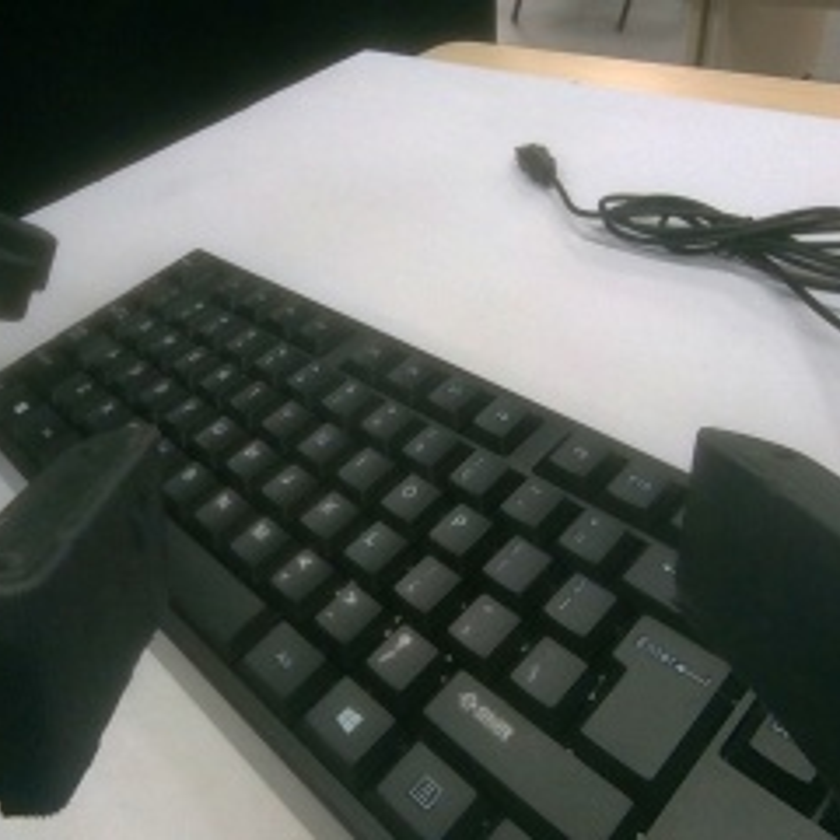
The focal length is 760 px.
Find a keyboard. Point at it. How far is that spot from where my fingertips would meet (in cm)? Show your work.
Where the fingertips would meet: at (412, 464), depth ~ 11.2 cm
Keyboard: at (428, 621), depth ~ 18.9 cm
Forward = object depth - fingertip depth = 18.9 - 11.2 = 7.7 cm
Right of the fingertips ~ 1.0 cm
Down from the fingertips ~ 4.3 cm
Distance = sqrt(forward**2 + right**2 + down**2) = sqrt(7.7**2 + 1.0**2 + 4.3**2) = 8.9 cm
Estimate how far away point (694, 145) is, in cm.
39.2
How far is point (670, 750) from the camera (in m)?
0.156
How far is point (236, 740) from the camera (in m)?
0.196
